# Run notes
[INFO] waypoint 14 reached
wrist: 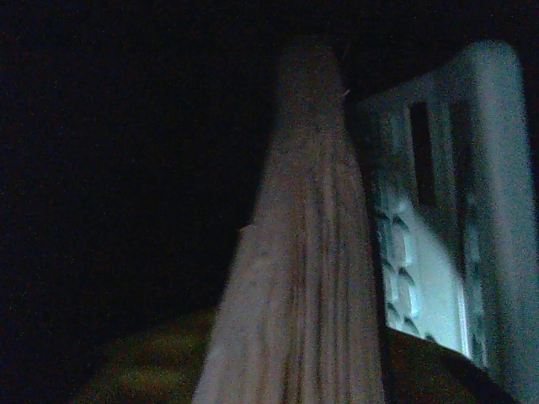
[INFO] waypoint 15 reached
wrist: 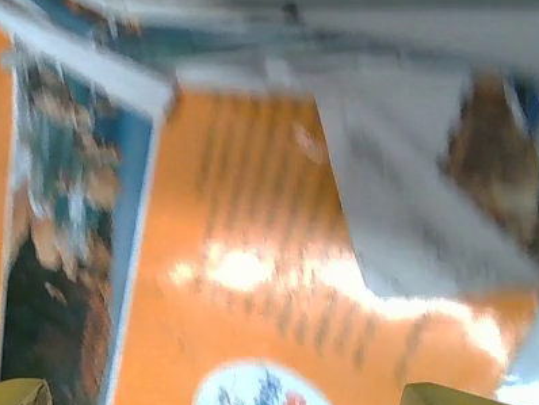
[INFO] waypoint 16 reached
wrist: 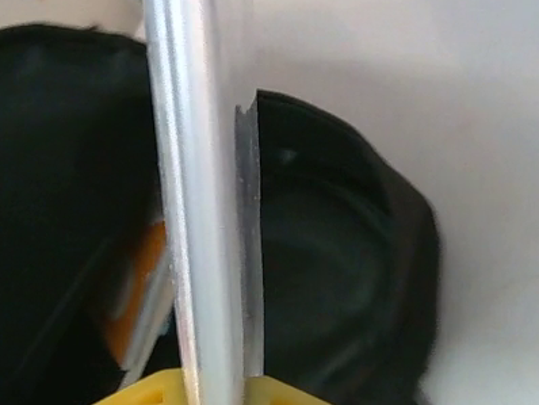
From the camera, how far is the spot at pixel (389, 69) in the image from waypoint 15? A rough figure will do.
Roughly 12cm.

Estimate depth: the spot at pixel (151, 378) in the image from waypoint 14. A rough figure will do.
Roughly 6cm.

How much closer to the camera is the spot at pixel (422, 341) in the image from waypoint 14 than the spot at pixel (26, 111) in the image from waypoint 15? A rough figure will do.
9cm.

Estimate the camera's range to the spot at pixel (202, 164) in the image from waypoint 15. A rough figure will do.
Roughly 14cm.

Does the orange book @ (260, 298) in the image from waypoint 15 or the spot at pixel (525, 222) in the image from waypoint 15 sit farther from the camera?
The orange book @ (260, 298) in the image from waypoint 15.

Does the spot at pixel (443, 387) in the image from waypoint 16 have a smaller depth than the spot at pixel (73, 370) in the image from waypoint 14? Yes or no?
No.

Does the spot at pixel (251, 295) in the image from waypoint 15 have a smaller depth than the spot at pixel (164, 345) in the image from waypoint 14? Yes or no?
No.

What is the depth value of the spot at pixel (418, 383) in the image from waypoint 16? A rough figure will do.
Roughly 32cm.

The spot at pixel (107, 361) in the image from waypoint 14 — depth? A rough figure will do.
Roughly 6cm.

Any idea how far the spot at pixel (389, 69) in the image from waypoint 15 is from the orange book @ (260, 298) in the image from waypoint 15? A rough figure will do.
Roughly 7cm.

